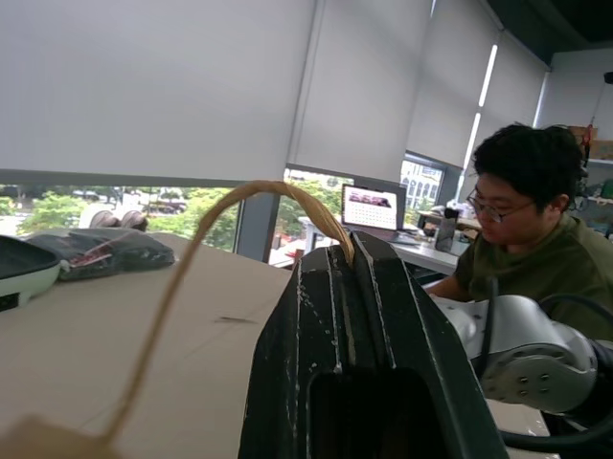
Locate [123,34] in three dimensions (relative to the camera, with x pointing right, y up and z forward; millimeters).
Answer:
(-409, 437, 830)

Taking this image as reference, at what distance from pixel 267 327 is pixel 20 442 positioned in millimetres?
304

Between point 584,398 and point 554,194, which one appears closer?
point 584,398

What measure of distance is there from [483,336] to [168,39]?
99.2cm

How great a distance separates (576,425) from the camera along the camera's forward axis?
0.265 m

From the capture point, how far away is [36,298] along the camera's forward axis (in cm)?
47.2

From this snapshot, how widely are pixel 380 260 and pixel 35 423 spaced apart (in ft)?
1.087

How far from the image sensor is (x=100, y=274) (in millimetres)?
560

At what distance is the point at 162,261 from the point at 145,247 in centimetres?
3.8

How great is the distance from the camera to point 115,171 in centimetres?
89.9

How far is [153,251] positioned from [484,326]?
0.546m

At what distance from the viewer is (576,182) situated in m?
0.781

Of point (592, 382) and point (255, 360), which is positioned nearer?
point (255, 360)

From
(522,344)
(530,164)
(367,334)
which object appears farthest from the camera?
(530,164)

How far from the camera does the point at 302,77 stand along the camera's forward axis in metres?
1.491

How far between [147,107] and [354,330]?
3.313ft

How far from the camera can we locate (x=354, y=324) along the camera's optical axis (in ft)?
0.213

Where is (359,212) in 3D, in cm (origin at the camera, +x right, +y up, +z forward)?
(21.9, 7.5, 158.4)

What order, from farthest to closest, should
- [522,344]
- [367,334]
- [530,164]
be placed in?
1. [530,164]
2. [522,344]
3. [367,334]

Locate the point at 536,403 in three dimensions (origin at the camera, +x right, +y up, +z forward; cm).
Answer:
(15.2, -11.5, 24.8)

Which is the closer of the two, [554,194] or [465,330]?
[465,330]

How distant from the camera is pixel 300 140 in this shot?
159.4 cm

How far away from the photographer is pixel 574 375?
232mm
